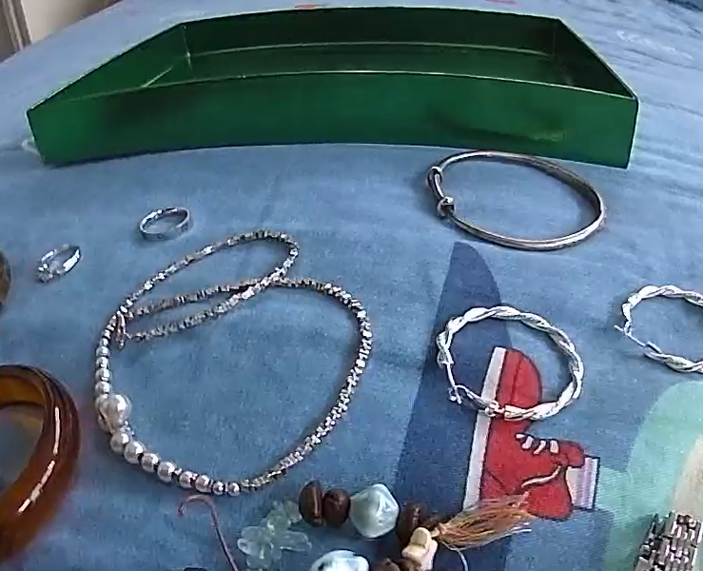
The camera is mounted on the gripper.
Report the depth value at the surface at column 491, row 421. (in centimeters) Digits only.
13.6
Report the depth value at the surface at column 62, row 518. (in centimeters) Digits only.
12.2
Report the depth value at the surface at column 678, row 153. (in centimeters) Digits only.
27.4
Report the depth value at the surface at column 255, row 316. (in centimeters) Digits only.
17.1
Report the depth value at the surface at column 11, row 193. (in centimeters) Digits only.
27.8
Report the depth value at the surface at column 137, row 483. (in centimeters) Digits only.
12.9
